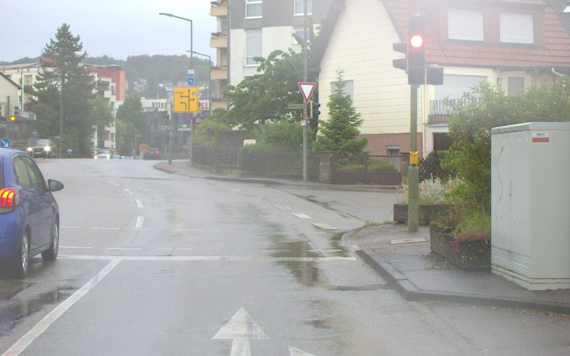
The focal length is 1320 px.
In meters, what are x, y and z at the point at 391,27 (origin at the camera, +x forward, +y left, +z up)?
(50.40, -4.06, 5.69)

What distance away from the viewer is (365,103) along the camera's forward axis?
5210 cm

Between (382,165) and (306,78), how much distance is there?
1068 cm

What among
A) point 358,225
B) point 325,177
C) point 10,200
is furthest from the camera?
point 325,177

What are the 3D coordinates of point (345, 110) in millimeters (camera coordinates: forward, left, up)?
(47672, -2177, 2431)

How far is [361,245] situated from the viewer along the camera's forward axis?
1955 centimetres

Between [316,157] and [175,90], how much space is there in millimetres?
31809

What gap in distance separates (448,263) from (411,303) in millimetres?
2629

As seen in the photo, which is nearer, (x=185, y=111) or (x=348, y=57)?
(x=348, y=57)

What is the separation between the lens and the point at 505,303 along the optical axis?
11741 millimetres

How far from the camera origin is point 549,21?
168 ft

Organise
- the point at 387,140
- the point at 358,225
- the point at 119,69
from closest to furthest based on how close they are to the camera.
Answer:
1. the point at 358,225
2. the point at 387,140
3. the point at 119,69

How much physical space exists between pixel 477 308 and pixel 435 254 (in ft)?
15.2

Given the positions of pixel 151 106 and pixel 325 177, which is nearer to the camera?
pixel 325 177

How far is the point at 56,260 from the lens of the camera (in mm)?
16709

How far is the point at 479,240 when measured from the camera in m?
13.9

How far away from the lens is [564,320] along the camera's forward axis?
1110 centimetres

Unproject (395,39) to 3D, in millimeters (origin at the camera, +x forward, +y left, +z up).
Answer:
(50068, -4204, 5208)

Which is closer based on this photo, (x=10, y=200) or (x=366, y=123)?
(x=10, y=200)

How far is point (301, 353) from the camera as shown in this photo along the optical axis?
946cm

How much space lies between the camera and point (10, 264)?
46.7ft

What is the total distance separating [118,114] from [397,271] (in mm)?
63794

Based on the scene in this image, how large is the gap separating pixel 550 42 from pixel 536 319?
41.3 m
